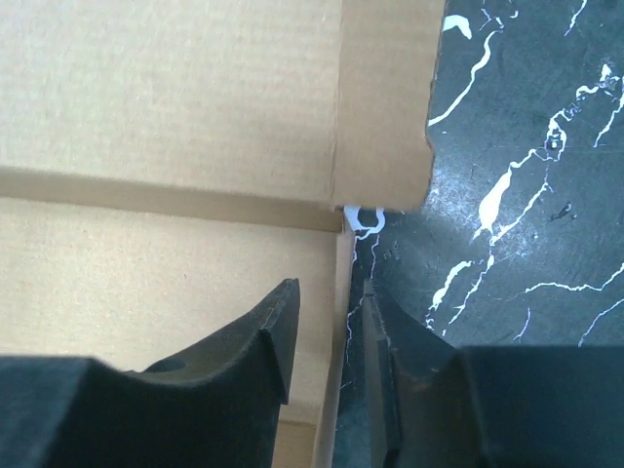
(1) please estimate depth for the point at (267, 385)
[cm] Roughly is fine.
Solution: 9
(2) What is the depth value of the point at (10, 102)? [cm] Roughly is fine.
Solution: 13
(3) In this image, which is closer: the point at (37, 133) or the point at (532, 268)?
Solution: point at (37, 133)
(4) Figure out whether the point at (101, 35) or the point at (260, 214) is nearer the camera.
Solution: point at (101, 35)
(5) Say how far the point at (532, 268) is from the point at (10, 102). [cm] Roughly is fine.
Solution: 20
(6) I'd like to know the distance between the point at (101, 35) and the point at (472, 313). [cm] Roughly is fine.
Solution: 17
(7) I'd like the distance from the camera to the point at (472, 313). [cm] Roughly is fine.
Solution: 18
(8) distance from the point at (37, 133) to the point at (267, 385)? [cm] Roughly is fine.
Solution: 10
